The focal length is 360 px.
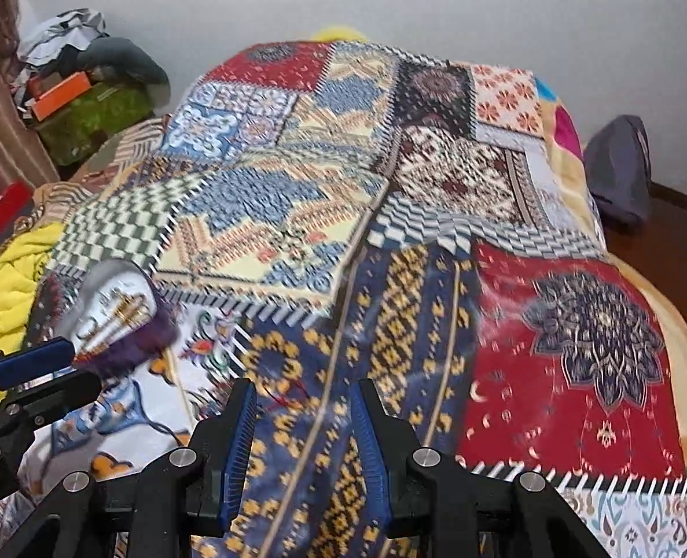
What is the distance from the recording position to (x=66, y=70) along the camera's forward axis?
39.15 inches

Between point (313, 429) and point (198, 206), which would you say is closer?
point (313, 429)

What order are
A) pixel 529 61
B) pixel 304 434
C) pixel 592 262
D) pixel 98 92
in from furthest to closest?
pixel 98 92
pixel 529 61
pixel 592 262
pixel 304 434

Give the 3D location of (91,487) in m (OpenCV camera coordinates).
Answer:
(-0.054, 0.046, 0.054)

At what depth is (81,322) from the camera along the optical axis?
0.233m

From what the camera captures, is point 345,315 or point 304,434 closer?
point 304,434

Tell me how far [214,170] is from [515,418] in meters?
0.363

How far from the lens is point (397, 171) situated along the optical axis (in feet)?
1.568

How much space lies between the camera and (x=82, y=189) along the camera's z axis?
2.617 feet

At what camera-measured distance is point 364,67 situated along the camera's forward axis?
610mm

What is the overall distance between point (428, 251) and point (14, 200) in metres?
1.363

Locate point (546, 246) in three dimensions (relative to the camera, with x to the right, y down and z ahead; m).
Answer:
(0.202, -0.034, 0.312)

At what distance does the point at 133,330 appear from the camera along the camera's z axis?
21.6 centimetres

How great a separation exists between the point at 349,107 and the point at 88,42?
4.620 feet

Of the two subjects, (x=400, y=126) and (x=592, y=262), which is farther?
(x=400, y=126)

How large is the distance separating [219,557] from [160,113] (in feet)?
6.580

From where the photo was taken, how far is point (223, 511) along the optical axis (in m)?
0.062

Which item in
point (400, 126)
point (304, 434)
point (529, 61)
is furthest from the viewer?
point (529, 61)

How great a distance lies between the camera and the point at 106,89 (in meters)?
1.198

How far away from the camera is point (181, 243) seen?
28.9 cm

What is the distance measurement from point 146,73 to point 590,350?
185.8cm

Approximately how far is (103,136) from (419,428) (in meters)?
1.408

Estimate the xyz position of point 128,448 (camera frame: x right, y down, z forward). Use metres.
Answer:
(-0.138, 0.111, 0.184)
